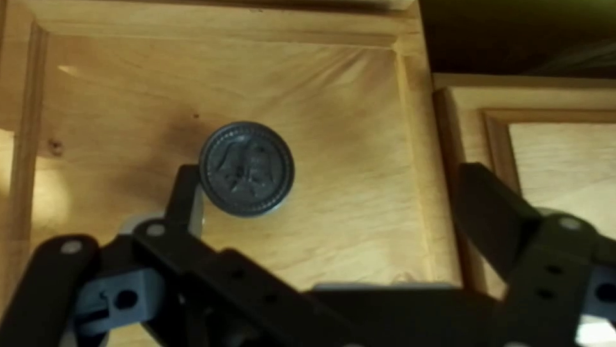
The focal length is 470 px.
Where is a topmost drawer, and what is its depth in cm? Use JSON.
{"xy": [318, 91], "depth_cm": 18.3}
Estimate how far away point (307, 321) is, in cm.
7.6
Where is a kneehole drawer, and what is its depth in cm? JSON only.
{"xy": [586, 162], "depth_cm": 18.5}
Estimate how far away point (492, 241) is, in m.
0.137
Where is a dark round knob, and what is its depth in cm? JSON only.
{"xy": [246, 169], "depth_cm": 14.9}
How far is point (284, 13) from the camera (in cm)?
19.8
